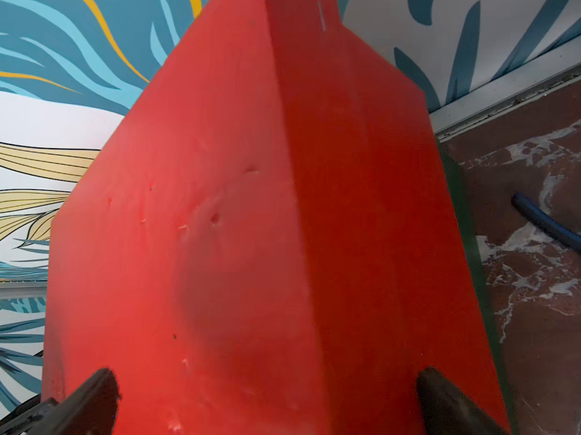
Operator: What distance separates the point at column 564, row 344 from the camera?
Robot: 9.9 inches
Operator: How far is the point at column 89, row 313 from where the picture was taken?
Robot: 7.4 inches
Operator: What's the depth of the point at column 24, row 97 in this frame?
Robot: 8.8 inches
Operator: Which is nearer to us in this shot, the point at column 471, row 419 or the point at column 42, row 270?
Robot: the point at column 471, row 419
Operator: Tell me how far into the scene the point at column 508, row 128 sits, measured from the camera.
Robot: 11.2 inches
Operator: Looking at this photo, what's the depth of the point at column 455, row 100?
Robot: 13.1 inches
